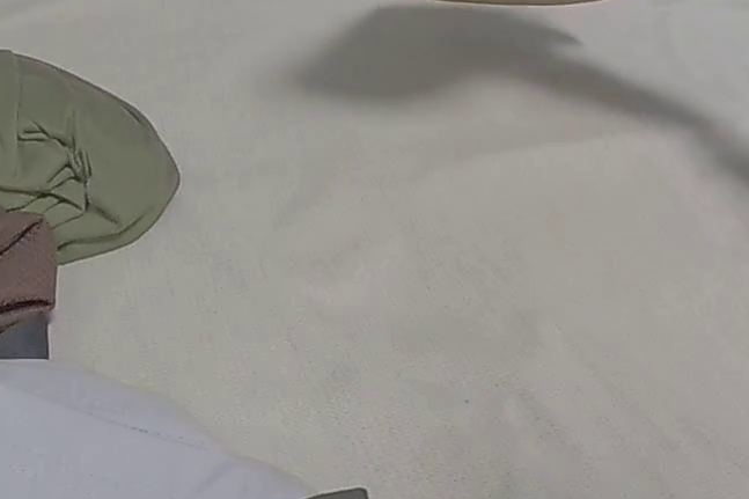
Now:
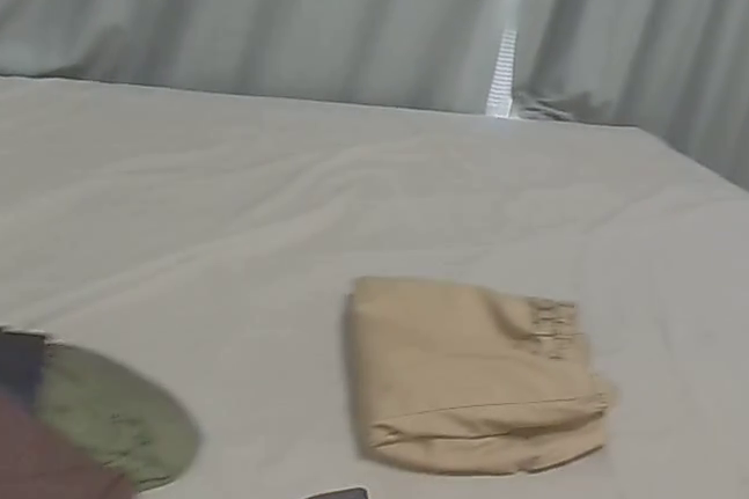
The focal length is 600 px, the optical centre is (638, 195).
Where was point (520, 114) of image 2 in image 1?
out of view
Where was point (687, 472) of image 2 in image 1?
out of view
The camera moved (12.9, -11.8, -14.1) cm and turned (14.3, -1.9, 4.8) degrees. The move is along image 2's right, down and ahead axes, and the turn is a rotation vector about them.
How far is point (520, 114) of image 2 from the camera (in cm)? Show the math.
Match in image 1: out of view, so can't triangulate
Depth by eye ~ 164.9 cm
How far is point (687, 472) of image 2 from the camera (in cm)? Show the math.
Match in image 1: out of view, so can't triangulate
Depth by eye ~ 54.4 cm
